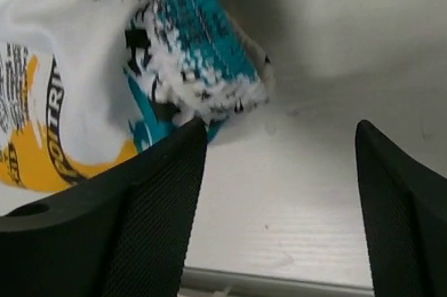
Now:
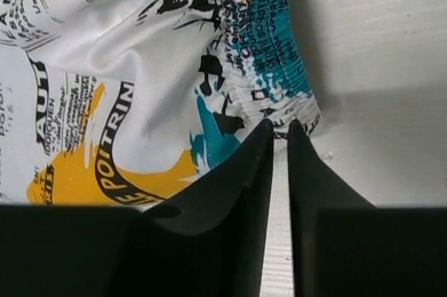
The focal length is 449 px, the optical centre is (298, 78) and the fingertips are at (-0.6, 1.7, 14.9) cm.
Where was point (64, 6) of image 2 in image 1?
out of view
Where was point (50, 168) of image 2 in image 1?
[12, 145]
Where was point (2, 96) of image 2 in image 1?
out of view
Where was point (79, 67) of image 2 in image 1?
[4, 34]
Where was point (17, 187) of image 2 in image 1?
out of view
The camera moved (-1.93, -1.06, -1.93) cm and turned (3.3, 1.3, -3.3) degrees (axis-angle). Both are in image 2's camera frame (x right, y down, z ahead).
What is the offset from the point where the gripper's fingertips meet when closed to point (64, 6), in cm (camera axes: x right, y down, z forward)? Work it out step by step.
In image 1: out of view, so can't triangulate
Estimated depth ≈ 15.4 cm
Right of the camera = (x - centre x) · depth / focal length = (64 - 298) · 15.4 / 449 = -8.0 cm
Down from the camera = (y - centre y) · depth / focal length = (6 - 78) · 15.4 / 449 = -2.5 cm
Offset = (right, down, depth) - fingertips = (-8.0, -2.5, 15.4) - (-0.6, 1.7, 14.9) = (-7.4, -4.2, 0.5) cm
Is that point where the fingertips would close? no
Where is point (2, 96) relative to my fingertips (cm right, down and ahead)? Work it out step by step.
In image 1: out of view, so can't triangulate
Estimated depth ≈ 24.0 cm
Right of the camera ≈ -16.0 cm
Down from the camera ≈ 1.0 cm
Offset = (right, down, depth) - fingertips = (-16.0, 1.0, 24.0) - (-0.6, 1.7, 14.9) = (-15.4, -0.7, 9.1) cm
Is that point where the fingertips would close? no
